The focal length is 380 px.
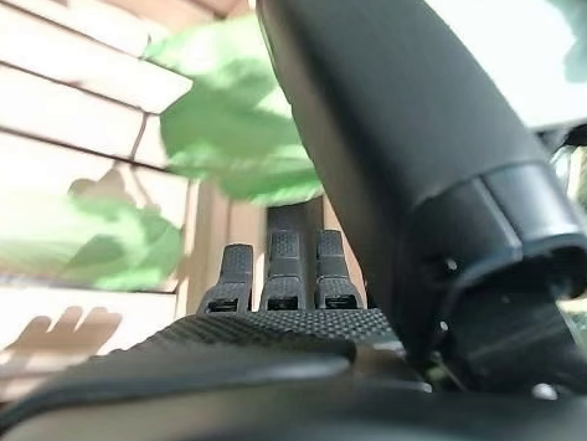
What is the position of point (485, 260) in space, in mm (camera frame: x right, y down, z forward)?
(27, 5, 50)

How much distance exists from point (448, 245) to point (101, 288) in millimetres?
408

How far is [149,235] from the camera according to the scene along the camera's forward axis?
38.5 cm

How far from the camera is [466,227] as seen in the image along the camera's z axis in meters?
0.052

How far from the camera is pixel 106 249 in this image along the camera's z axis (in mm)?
371

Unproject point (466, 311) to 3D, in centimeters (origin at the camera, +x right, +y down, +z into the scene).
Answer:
(2.7, 1.4, 5.7)

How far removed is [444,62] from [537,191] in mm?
28

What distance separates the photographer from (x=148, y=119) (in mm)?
481

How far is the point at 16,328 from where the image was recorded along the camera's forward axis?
1.152 ft

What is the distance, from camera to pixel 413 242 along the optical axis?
0.055 meters

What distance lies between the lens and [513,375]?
0.176 feet

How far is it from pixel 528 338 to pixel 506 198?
0.021 m

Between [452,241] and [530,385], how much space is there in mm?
24

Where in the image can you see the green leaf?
[226, 127]

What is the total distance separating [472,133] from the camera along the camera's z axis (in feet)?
0.186
